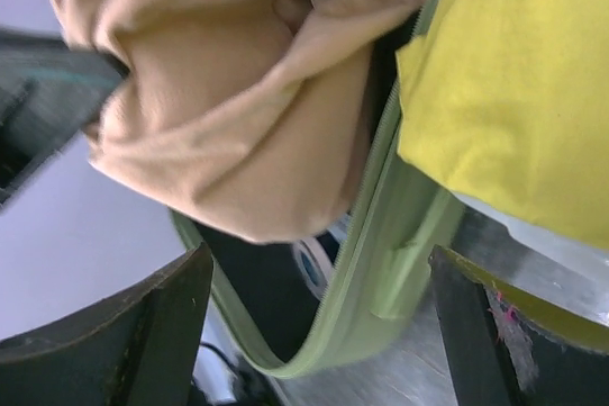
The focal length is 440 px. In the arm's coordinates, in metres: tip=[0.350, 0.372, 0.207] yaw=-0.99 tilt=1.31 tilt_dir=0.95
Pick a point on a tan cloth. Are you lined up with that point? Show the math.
Tan cloth: at (243, 26)
Where the gripper would land, going straight down: (578, 277)
Error right in the image: about -0.033 m
Error up in the image: about 0.102 m
Image right, in the arm's axes = (cos(yaw), sin(yaw)) = (cos(-0.99), sin(-0.99)) = (0.549, -0.836)
Image up, in the arm's axes = (-sin(yaw), cos(yaw)) = (0.836, 0.549)
Move = error right * image right + error up * image up = -0.033 * (0.549, -0.836) + 0.102 * (0.836, 0.549) = (0.067, 0.084) m
New position = tip + move = (0.350, 0.372) + (0.067, 0.084) = (0.417, 0.456) m
Distance to move = sqrt(0.067^2 + 0.084^2) = 0.107 m
Lined up (within 0.02 m)? 0.107 >= 0.02, so no
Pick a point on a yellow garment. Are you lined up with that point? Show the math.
Yellow garment: at (545, 82)
Where the gripper would land, going straight down: (578, 277)
Error right in the image: about 0.051 m (as if seen from straight overhead; perspective puts the point's pixel left of the landing spot)
Error up in the image: about 0.066 m
Image right, in the arm's axes = (cos(yaw), sin(yaw)) = (cos(-0.99), sin(-0.99)) = (0.549, -0.836)
Image up, in the arm's axes = (-sin(yaw), cos(yaw)) = (0.836, 0.549)
Move = error right * image right + error up * image up = 0.051 * (0.549, -0.836) + 0.066 * (0.836, 0.549) = (0.083, -0.006) m
New position = tip + move = (0.350, 0.372) + (0.083, -0.006) = (0.433, 0.366) m
Distance to move = sqrt(0.083^2 + (-0.006)^2) = 0.083 m
Lined up (within 0.02 m)? 0.083 >= 0.02, so no
